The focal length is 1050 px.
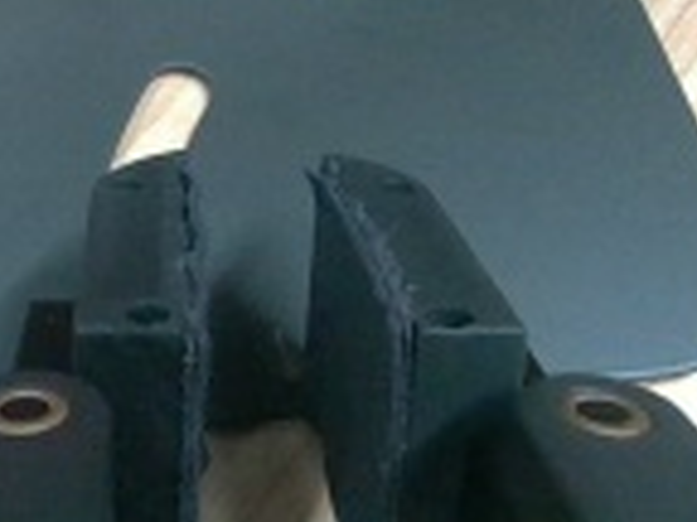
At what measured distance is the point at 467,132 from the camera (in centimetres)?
13.2

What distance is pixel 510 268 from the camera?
0.124 metres

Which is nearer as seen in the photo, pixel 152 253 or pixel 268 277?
pixel 152 253

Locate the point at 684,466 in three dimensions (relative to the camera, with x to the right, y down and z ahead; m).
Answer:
(0.020, 0.012, 0.069)

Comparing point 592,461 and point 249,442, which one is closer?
point 592,461

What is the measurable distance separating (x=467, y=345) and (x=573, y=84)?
7.5cm

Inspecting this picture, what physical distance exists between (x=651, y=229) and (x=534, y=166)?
0.048 feet

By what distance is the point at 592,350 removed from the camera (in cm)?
12.0

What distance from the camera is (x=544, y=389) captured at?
0.246ft

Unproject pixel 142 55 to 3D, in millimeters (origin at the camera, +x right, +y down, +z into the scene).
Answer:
(-26, -26, 130)

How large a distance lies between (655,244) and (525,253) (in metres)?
0.016

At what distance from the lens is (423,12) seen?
0.141m

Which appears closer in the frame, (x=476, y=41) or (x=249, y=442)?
(x=249, y=442)

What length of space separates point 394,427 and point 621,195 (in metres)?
0.066

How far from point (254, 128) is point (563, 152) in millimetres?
38

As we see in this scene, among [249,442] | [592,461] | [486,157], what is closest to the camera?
[592,461]

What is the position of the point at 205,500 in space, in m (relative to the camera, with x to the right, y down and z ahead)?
(-0.014, 0.024, 0.105)

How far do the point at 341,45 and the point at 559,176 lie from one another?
0.031 m

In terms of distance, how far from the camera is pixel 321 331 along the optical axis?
9.4cm

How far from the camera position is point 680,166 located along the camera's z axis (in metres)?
0.135

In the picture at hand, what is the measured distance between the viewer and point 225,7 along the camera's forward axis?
136 millimetres

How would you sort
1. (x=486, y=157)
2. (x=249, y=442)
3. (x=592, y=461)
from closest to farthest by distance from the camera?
(x=592, y=461), (x=249, y=442), (x=486, y=157)

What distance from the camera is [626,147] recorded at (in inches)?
5.32
